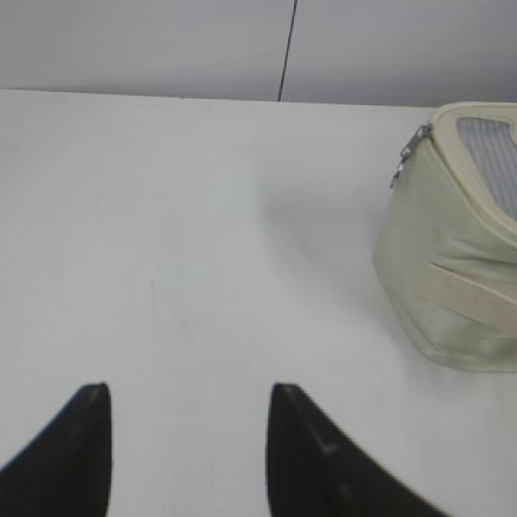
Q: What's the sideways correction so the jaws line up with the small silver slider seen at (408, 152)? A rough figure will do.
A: Right by 172 mm
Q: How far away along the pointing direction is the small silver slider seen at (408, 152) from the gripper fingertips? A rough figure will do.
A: 343 mm
